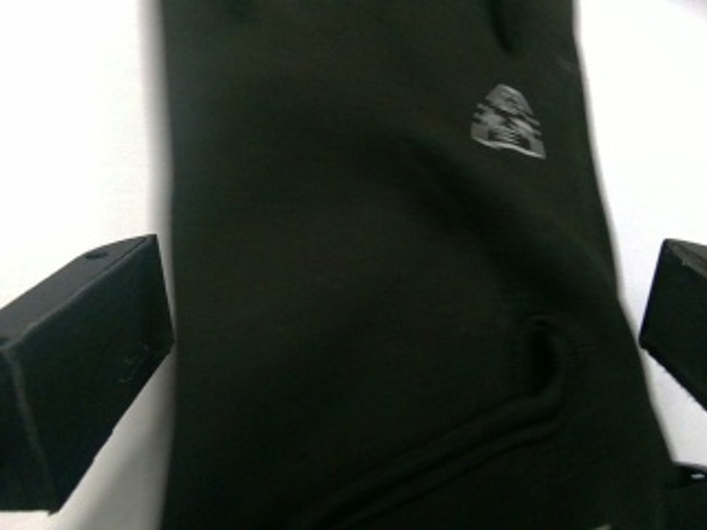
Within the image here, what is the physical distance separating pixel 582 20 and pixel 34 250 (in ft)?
0.534

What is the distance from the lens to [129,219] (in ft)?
0.367

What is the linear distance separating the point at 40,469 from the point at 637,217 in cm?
13.7

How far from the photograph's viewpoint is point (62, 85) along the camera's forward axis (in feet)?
0.403

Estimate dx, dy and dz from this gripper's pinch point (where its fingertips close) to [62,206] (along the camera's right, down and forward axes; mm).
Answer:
(-83, -16, 4)

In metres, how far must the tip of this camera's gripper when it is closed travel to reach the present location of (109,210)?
0.074

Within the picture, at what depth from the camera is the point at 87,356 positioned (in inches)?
2.57

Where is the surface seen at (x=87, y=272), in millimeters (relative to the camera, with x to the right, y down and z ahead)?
(-38, 1, 70)

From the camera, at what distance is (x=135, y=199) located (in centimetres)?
11.4

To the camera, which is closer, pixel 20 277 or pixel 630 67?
pixel 20 277

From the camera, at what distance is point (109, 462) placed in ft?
0.318

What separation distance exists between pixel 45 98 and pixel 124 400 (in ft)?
0.292

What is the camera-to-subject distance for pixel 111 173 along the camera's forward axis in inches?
4.63

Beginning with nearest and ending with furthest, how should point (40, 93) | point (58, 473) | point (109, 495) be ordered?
point (58, 473) → point (109, 495) → point (40, 93)

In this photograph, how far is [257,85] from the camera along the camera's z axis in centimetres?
10.9

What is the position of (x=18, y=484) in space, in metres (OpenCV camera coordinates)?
(-0.040, 0.026, 0.059)

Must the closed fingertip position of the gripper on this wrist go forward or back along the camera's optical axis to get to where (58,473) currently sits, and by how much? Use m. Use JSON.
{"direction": "back", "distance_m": 0.051}

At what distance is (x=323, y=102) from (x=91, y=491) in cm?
9.6

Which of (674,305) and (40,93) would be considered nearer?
(674,305)

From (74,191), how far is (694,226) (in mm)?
161

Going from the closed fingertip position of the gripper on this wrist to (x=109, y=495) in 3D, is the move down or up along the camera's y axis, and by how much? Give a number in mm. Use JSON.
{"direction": "down", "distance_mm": 45}

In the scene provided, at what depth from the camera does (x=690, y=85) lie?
0.142 metres

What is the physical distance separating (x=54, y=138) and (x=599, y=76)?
0.149 meters

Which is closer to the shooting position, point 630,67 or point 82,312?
point 82,312

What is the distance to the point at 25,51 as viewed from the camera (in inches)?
4.89

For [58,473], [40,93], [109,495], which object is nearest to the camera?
[58,473]

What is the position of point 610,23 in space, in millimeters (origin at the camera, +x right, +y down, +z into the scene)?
(81, -76, 145)
